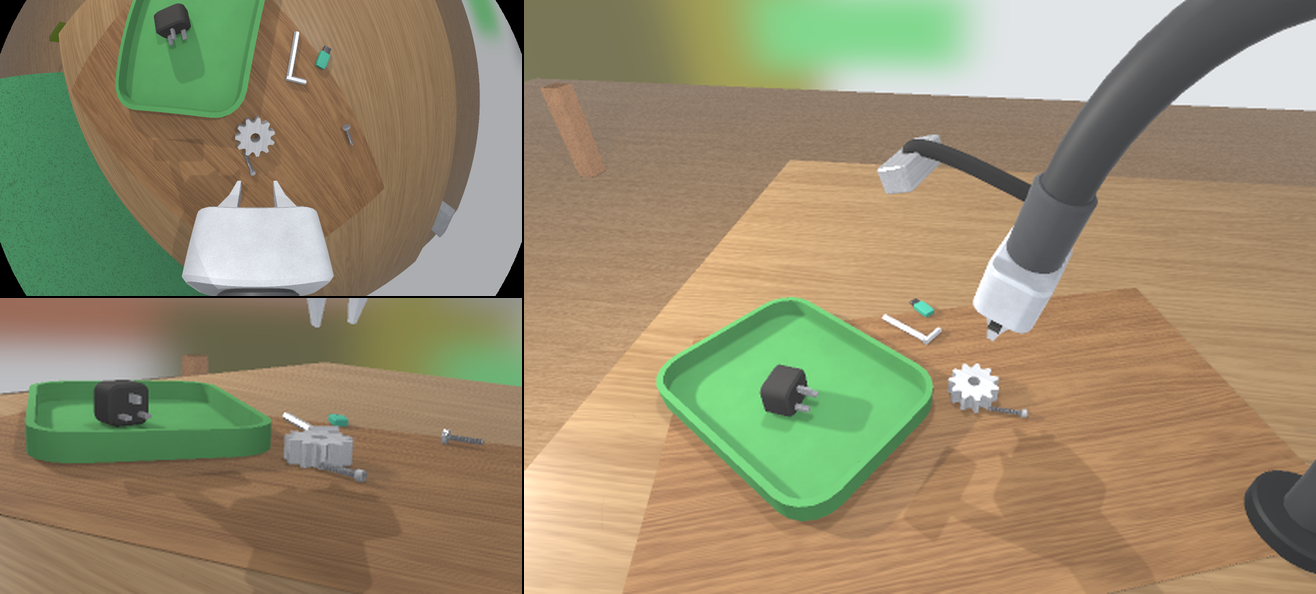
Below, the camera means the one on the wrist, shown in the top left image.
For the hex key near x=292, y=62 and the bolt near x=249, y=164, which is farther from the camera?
the bolt

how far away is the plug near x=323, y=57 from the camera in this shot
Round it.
roughly 23 cm

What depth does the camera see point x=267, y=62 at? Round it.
roughly 24 cm

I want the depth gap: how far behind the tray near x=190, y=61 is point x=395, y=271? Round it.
roughly 43 cm

